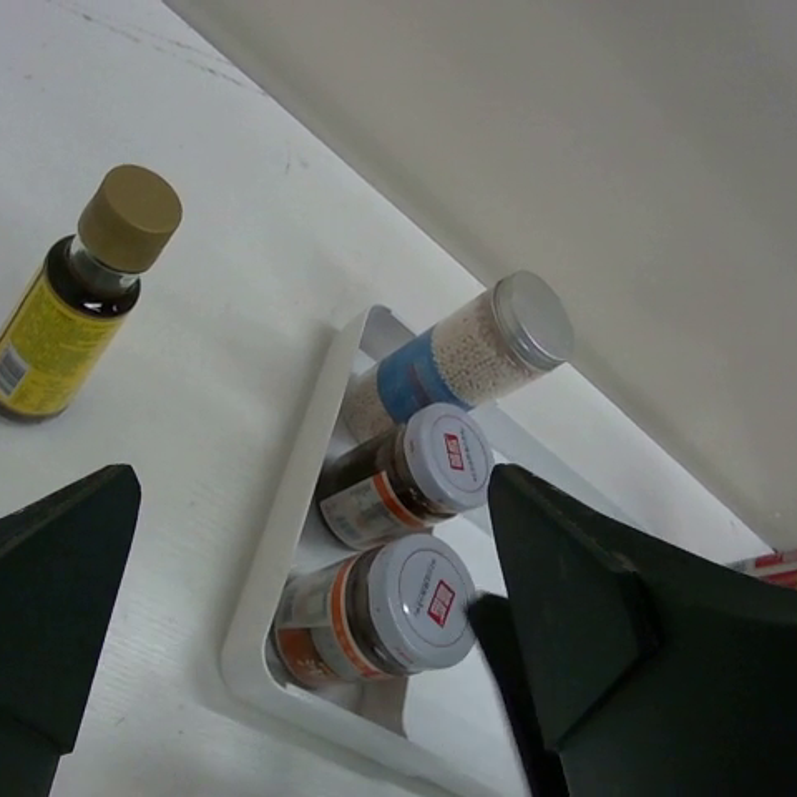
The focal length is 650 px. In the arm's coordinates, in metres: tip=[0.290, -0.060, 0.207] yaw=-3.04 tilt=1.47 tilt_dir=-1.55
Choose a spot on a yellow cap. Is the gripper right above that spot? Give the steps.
Yellow cap: at (132, 216)
Spot straight below the gripper: (41, 636)
Gap right in the picture: about -0.041 m (measured parallel to the ground, though from here the point appears right of the landing spot)
Gap up in the picture: about 0.101 m
Picture right, in the arm's axes = (cos(yaw), sin(yaw)) = (cos(-3.04), sin(-3.04)) = (-0.995, -0.101)
Picture up, in the arm's axes = (-sin(yaw), cos(yaw)) = (0.101, -0.995)
Move = gap right * picture right + gap up * picture up = -0.041 * (-0.995, -0.101) + 0.101 * (0.101, -0.995) = (0.051, -0.096) m
Target = tip + move = (0.290, -0.060) + (0.051, -0.096) = (0.341, -0.156) m
Distance to move = sqrt(0.051^2 + (-0.096)^2) = 0.109 m
Lined up (within 0.02 m)? 0.109 >= 0.02, so no
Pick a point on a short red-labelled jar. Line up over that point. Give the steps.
Short red-labelled jar: at (379, 615)
Spot straight below the gripper: (41, 636)
Gap right in the picture: about 0.115 m
Gap up in the picture: about 0.008 m
Picture right, in the arm's axes = (cos(yaw), sin(yaw)) = (cos(-3.04), sin(-3.04)) = (-0.995, -0.101)
Picture up, in the arm's axes = (-sin(yaw), cos(yaw)) = (0.101, -0.995)
Move = gap right * picture right + gap up * picture up = 0.115 * (-0.995, -0.101) + 0.008 * (0.101, -0.995) = (-0.114, -0.020) m
Target = tip + move = (0.290, -0.060) + (-0.114, -0.020) = (0.176, -0.080) m
Distance to move = sqrt((-0.114)^2 + (-0.020)^2) = 0.116 m
Already lined up (within 0.02 m)? 0.116 >= 0.02, so no
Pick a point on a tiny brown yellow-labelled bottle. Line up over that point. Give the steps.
Tiny brown yellow-labelled bottle: at (83, 291)
Spot straight below the gripper: (41, 636)
Gap right in the picture: about -0.041 m (measured parallel to the ground, though from here the point appears right of the landing spot)
Gap up in the picture: about 0.099 m
Picture right, in the arm's axes = (cos(yaw), sin(yaw)) = (cos(-3.04), sin(-3.04)) = (-0.995, -0.101)
Picture up, in the arm's axes = (-sin(yaw), cos(yaw)) = (0.101, -0.995)
Move = gap right * picture right + gap up * picture up = -0.041 * (-0.995, -0.101) + 0.099 * (0.101, -0.995) = (0.051, -0.094) m
Target = tip + move = (0.290, -0.060) + (0.051, -0.094) = (0.341, -0.154) m
Distance to move = sqrt(0.051^2 + (-0.094)^2) = 0.107 m
Already lined up (within 0.02 m)? 0.107 >= 0.02, so no
